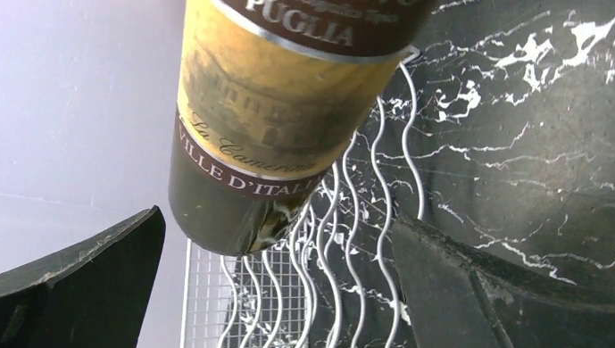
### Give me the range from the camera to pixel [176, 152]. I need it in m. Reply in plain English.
About 0.149 metres.

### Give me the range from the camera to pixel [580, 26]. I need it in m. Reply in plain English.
About 0.264 metres.

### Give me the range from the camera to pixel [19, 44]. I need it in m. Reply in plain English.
About 0.487 metres.

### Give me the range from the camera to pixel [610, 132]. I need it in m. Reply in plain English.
About 0.242 metres.

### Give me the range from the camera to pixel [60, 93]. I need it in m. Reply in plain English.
About 0.517 metres.

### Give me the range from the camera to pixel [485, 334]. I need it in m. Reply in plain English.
About 0.085 metres.

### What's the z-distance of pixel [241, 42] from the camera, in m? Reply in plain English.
I'd say 0.096 metres.

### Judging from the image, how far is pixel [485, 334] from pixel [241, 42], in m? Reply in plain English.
Around 0.088 metres.

